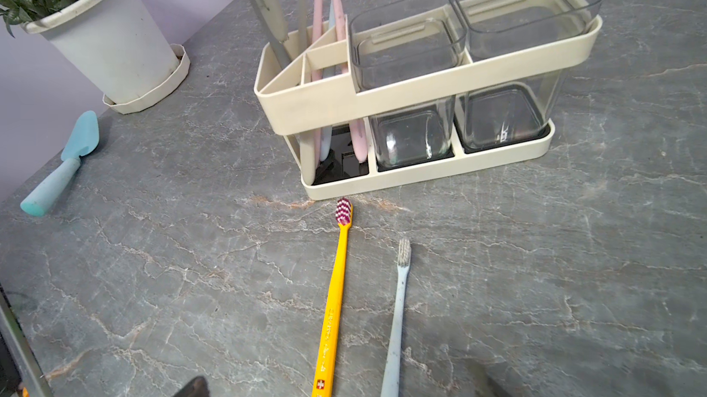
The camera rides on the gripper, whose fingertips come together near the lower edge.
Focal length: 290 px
The distance separating the toothbrush near 323,371 from the fingertips is 117 mm.
